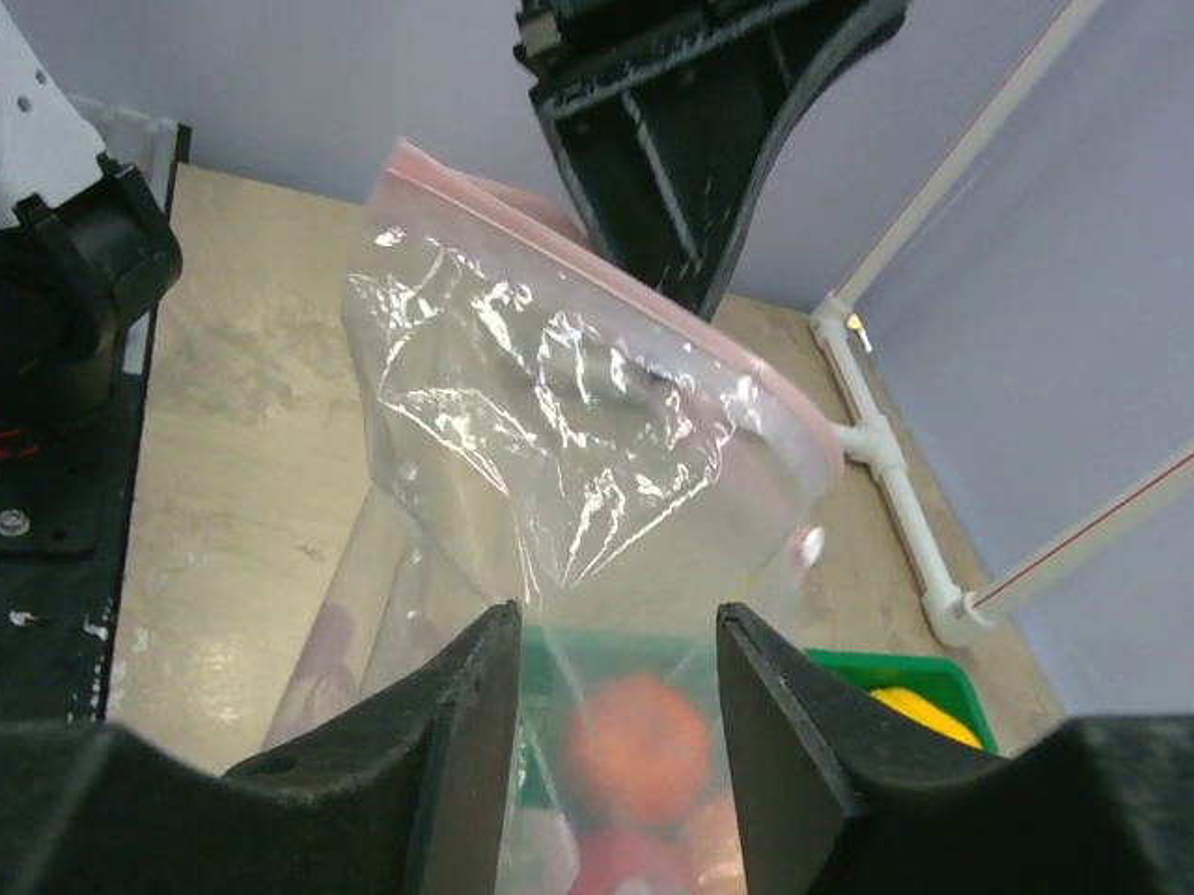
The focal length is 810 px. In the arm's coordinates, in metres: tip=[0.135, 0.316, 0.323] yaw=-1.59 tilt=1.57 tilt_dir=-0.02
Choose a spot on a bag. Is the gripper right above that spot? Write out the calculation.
Bag: pixel (607, 461)
Spot straight below the gripper: below the image
Gap right in the image: about -0.002 m
Gap up in the image: about 0.036 m
Image right, in the arm's axes = (cos(yaw), sin(yaw)) = (cos(-1.59), sin(-1.59)) = (-0.019, -1.000)
Image up, in the arm's axes = (-sin(yaw), cos(yaw)) = (1.000, -0.019)
Move = gap right * image right + gap up * image up = -0.002 * (-0.019, -1.000) + 0.036 * (1.000, -0.019) = (0.036, 0.001) m
Goal = tip + move = (0.135, 0.316) + (0.036, 0.001) = (0.171, 0.317) m
Length of the move = sqrt(0.036^2 + 0.001^2) = 0.036 m
Lined up (within 0.02 m)? 0.036 >= 0.02, so no
